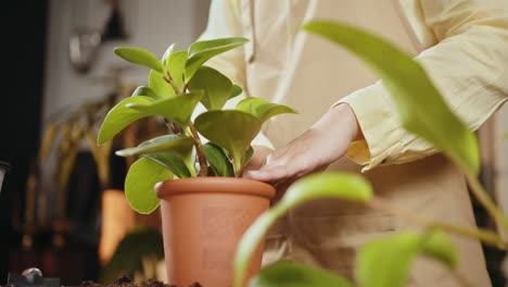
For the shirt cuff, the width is 10.8 cm.
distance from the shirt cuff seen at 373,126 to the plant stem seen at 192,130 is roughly 26.6 cm
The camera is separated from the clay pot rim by 100.0 cm.
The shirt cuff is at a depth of 117.9 cm.
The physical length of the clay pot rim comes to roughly 13.8 cm.
